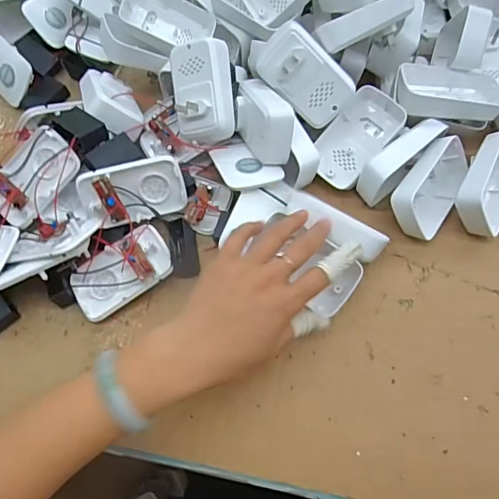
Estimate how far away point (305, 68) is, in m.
0.405
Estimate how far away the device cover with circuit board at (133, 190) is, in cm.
41.7
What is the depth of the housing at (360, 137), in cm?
44.3
